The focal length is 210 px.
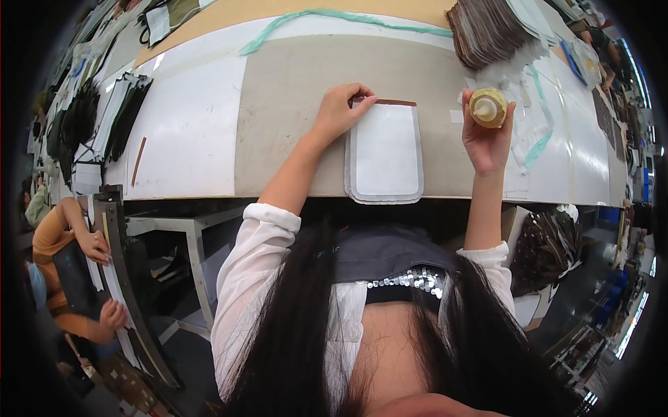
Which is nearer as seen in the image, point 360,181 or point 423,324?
point 423,324

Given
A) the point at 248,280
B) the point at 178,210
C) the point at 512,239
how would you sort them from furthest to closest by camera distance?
the point at 178,210, the point at 512,239, the point at 248,280

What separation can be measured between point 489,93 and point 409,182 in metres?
0.212

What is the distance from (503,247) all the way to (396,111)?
1.102 ft

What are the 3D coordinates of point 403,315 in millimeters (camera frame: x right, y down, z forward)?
(68, 123, 214)

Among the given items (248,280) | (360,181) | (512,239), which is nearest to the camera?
(248,280)

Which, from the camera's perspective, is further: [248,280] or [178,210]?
[178,210]

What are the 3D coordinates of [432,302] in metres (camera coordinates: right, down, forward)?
(0.106, 0.115, 0.223)

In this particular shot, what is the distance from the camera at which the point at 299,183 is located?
355 mm

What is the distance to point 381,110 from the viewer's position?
0.359 meters

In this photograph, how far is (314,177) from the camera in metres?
0.393

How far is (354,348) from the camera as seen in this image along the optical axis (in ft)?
0.521

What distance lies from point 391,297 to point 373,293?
2.3cm

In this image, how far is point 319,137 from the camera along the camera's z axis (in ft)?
1.098

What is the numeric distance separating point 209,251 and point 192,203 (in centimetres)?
52.1

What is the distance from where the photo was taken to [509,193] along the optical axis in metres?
0.415

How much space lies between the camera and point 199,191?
390 mm

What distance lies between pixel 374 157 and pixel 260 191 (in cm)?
22.3

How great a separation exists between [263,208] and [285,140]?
14.2 centimetres

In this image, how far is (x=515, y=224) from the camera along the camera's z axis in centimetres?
44.8

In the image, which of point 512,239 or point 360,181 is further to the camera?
point 512,239

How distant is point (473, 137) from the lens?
0.289m

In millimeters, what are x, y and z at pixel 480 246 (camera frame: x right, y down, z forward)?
(262, 75, 346)
